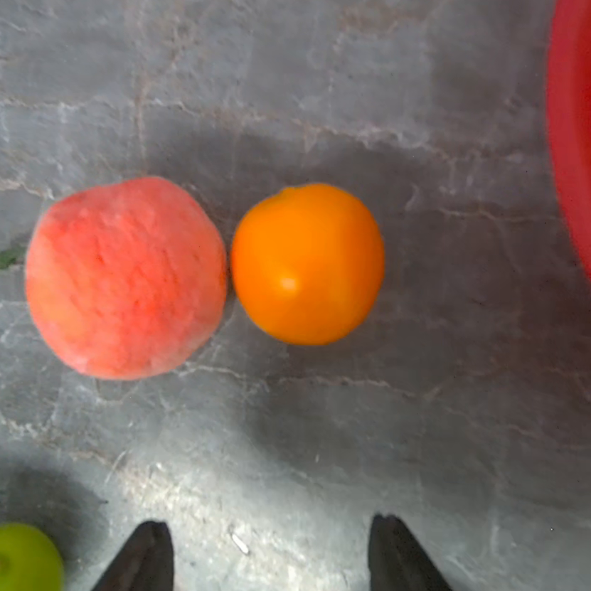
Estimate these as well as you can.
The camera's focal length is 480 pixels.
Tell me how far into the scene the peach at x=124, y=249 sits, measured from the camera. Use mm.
Close to 88 mm.
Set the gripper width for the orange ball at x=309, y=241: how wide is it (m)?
Best guess: 0.032 m.
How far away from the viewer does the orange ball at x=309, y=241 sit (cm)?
It's 9.3 cm away.
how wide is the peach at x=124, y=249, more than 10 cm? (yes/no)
no
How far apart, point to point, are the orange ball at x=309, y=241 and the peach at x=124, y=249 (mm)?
Straight line: 35 mm.
